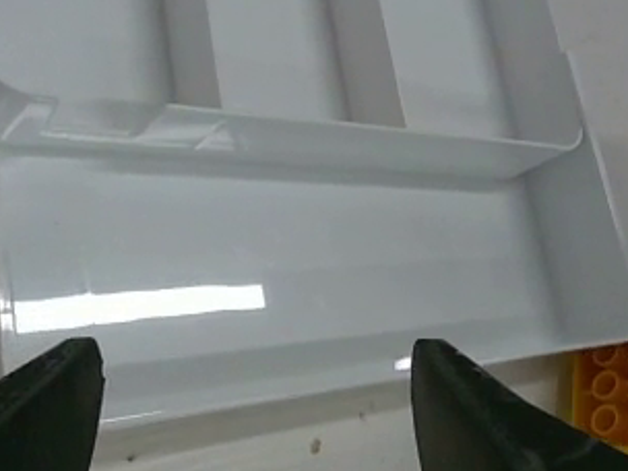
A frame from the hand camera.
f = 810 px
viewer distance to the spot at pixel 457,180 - 36.7 cm
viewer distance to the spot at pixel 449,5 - 40.1 cm
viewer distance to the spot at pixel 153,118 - 26.6 cm
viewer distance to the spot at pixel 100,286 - 26.4 cm
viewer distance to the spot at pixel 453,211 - 36.2 cm
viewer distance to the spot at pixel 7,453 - 9.8 cm
